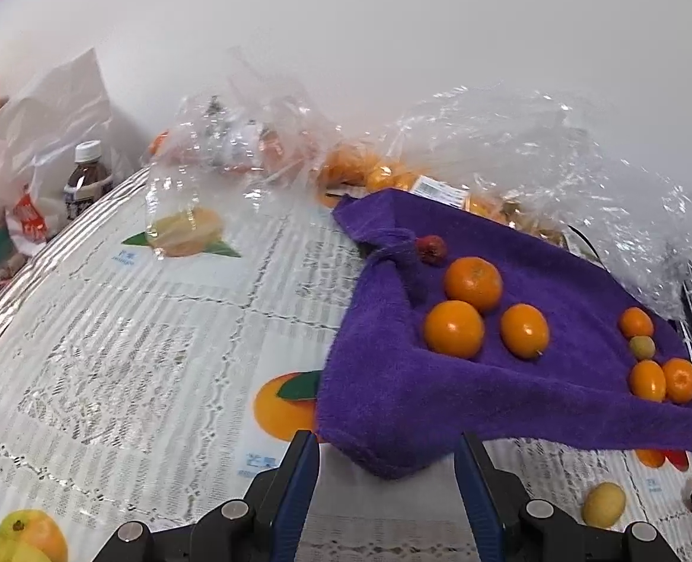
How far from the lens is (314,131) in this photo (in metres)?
0.339

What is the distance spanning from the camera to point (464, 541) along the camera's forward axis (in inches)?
4.45

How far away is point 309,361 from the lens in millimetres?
179

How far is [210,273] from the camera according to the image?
22.0cm

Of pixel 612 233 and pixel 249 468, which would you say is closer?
pixel 249 468

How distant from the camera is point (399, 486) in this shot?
131 millimetres

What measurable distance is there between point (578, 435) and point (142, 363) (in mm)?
235

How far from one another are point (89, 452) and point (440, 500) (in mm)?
150

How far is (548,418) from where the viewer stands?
0.517ft

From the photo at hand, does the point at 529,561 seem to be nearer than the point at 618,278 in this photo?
Yes

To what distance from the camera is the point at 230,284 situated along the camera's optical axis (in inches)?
8.48

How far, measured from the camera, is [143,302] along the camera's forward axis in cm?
18.7

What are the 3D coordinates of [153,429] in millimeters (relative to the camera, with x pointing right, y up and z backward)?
(-82, -57, -127)

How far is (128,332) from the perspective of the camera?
0.545 feet

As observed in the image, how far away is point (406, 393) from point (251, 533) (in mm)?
89

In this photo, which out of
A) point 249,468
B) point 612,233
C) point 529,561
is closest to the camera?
point 529,561

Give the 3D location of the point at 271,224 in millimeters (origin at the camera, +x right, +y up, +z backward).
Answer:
(-60, 47, -291)

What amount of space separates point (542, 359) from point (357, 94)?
38.8 cm

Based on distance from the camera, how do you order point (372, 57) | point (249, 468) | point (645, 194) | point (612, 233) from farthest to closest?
point (372, 57) → point (612, 233) → point (645, 194) → point (249, 468)

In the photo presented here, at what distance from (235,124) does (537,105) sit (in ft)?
1.018

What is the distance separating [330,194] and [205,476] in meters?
0.298

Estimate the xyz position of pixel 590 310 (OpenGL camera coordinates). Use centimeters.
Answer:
(24.2, -2.1, -30.4)

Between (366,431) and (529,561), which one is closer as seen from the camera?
(529,561)
